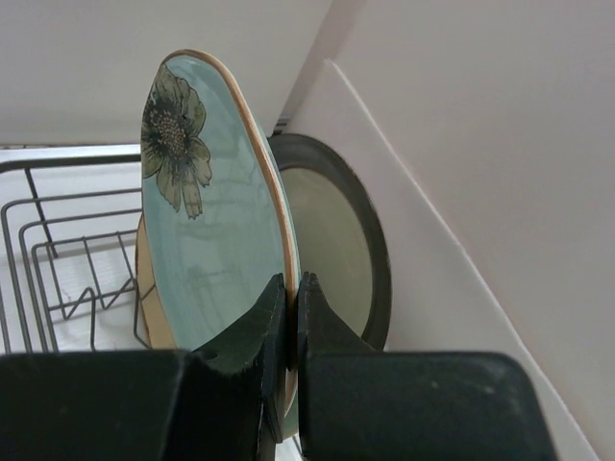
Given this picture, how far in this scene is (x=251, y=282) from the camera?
0.175 meters

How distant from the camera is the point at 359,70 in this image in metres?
0.484

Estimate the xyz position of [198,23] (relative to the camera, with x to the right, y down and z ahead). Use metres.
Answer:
(-0.119, -0.226, 0.405)

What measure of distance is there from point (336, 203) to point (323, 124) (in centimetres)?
29.8

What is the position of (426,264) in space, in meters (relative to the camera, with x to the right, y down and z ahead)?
(0.141, 0.038, 0.458)

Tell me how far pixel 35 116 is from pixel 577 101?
0.524m

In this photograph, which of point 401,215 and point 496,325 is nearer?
point 496,325

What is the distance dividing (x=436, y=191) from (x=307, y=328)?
0.376m

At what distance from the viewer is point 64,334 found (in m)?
0.328

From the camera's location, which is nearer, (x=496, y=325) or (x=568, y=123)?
(x=568, y=123)

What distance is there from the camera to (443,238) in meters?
0.433

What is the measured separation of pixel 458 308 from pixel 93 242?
1.317 feet

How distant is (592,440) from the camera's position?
352 mm

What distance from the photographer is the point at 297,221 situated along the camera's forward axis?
1.092 ft

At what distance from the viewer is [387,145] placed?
47.0 cm

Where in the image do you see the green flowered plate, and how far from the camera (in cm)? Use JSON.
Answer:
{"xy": [207, 241], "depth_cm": 20.1}

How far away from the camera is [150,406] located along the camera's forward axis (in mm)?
31

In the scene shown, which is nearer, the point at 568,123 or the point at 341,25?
the point at 568,123
